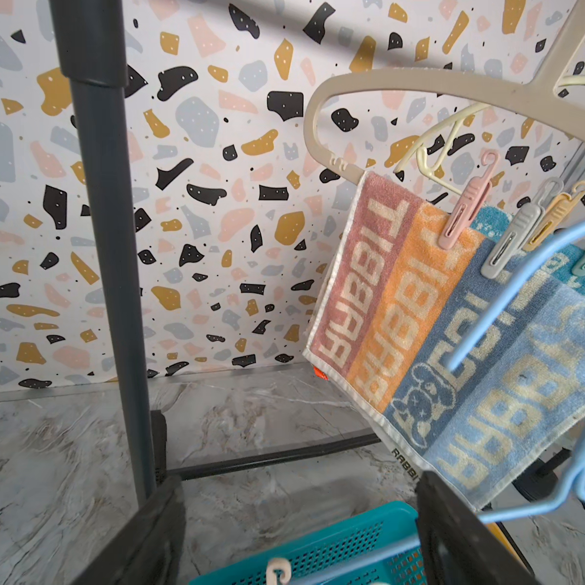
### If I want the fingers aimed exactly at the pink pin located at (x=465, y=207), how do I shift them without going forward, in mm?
Right by 134 millimetres; up by 34 millimetres.

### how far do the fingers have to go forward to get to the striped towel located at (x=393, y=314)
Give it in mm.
232 millimetres.

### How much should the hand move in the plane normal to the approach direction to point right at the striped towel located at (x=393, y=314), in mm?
Right by 96 millimetres; down by 72 millimetres.

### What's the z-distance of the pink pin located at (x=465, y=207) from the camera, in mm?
263 millimetres.

